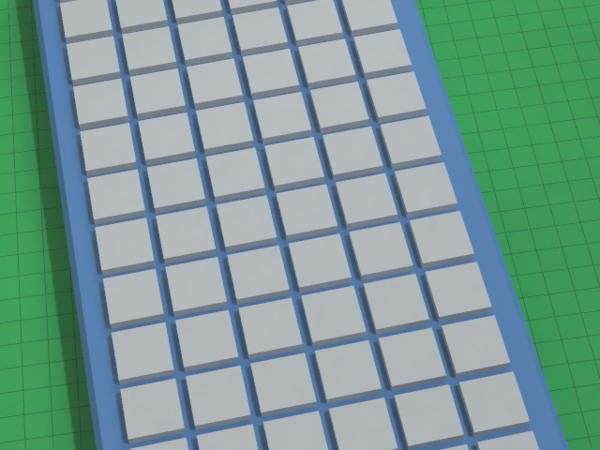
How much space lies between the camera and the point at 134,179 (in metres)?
0.447

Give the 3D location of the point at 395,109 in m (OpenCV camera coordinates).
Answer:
(0.031, -0.038, 0.460)

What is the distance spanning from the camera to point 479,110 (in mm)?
480

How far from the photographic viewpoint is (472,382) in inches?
15.93

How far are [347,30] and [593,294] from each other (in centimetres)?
12.3

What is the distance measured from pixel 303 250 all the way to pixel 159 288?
1.76 inches

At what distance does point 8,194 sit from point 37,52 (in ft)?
0.199

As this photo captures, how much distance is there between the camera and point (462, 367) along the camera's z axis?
1.336 ft

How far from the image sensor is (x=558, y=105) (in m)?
0.480

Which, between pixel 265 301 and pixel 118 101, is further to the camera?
pixel 118 101

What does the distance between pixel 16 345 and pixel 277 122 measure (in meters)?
0.109

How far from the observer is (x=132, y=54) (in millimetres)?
475

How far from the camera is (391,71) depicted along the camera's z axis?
471 mm

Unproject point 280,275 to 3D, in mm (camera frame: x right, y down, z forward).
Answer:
(-6, 15, 426)

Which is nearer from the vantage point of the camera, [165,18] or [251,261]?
[251,261]

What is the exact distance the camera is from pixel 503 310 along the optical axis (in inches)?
16.56

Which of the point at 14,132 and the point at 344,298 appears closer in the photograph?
the point at 344,298

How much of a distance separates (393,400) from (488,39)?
0.153 metres

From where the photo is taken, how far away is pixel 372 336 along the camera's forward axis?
417 mm

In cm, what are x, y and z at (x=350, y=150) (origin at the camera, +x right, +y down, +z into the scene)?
(1.6, -2.4, 45.1)

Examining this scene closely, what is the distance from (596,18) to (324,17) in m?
0.098
